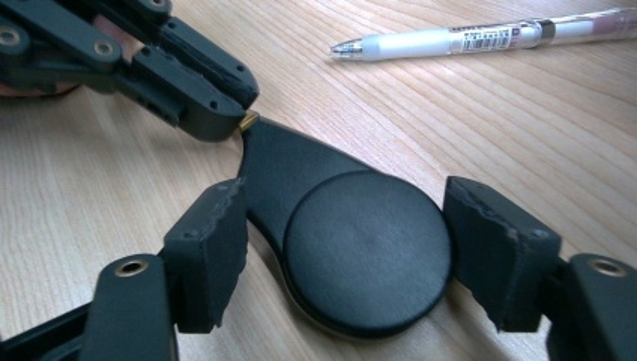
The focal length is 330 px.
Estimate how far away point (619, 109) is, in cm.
12.3
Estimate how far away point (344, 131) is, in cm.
13.6
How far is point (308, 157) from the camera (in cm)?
10.1
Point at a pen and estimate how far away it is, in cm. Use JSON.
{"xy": [612, 24], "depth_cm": 13.5}
